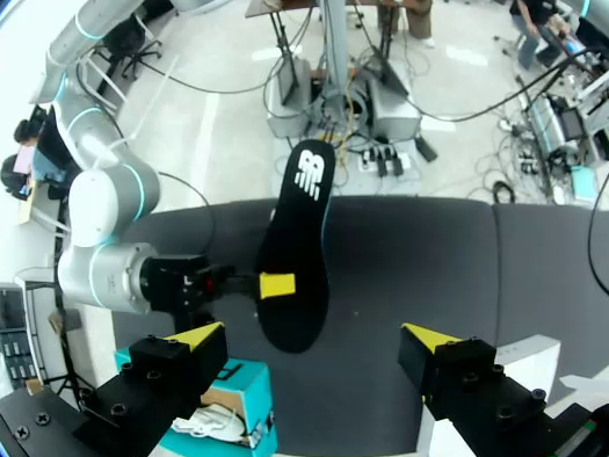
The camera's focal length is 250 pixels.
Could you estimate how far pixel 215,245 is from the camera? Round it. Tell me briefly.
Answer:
It's roughly 60 centimetres from the lens.
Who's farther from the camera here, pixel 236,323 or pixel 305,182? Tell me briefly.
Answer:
Pixel 236,323 is the more distant one.
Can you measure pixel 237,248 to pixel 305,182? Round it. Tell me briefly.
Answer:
It's about 36 centimetres.
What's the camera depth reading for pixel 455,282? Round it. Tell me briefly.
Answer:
Roughly 48 centimetres from the viewpoint.
